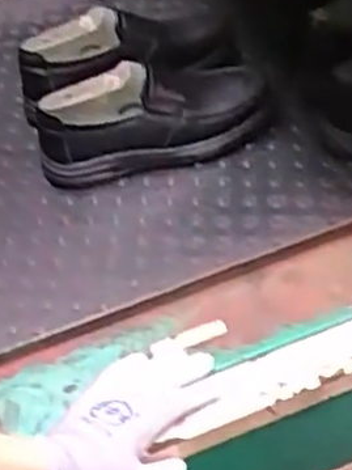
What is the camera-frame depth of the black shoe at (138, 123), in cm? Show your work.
Opposite edges: (37, 138), (265, 89)
Physical size across the view ≈ 26.7 cm
Apparent size = √((265 - 37)² + (138 - 89)²) = 233 px
Focal length ≈ 840 px
Depth = focal length · physical size / apparent size = 840 · 26.7 / 233 = 96.3 cm
